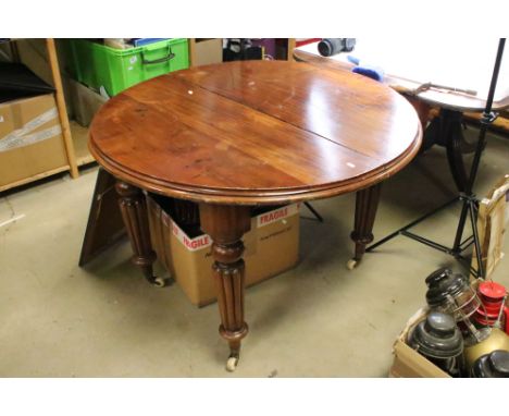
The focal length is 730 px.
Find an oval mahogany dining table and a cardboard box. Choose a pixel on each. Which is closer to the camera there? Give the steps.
Oval mahogany dining table: at (249, 153), depth ≈ 232.5 cm
Cardboard box: at (198, 256), depth ≈ 273.4 cm
Depths: 232.5 < 273.4
Answer: oval mahogany dining table
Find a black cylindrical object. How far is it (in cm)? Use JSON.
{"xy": [438, 340], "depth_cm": 230.2}
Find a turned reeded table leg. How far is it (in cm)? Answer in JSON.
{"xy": [228, 269], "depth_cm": 239.3}
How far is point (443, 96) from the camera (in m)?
2.915
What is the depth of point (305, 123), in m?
2.497
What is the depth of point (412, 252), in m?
3.192
